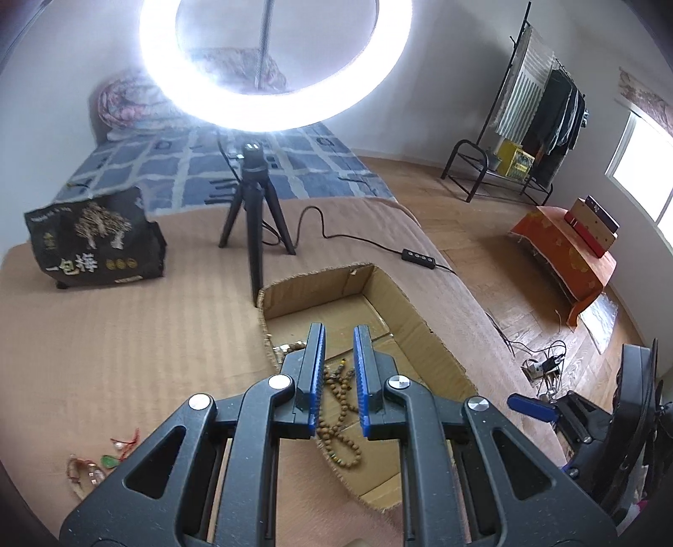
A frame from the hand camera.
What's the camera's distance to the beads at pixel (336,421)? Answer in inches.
9.8 inches
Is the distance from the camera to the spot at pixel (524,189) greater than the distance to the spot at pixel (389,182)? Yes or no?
yes
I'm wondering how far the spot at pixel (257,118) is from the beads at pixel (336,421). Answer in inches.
12.7 inches
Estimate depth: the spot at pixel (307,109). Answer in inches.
8.5 inches
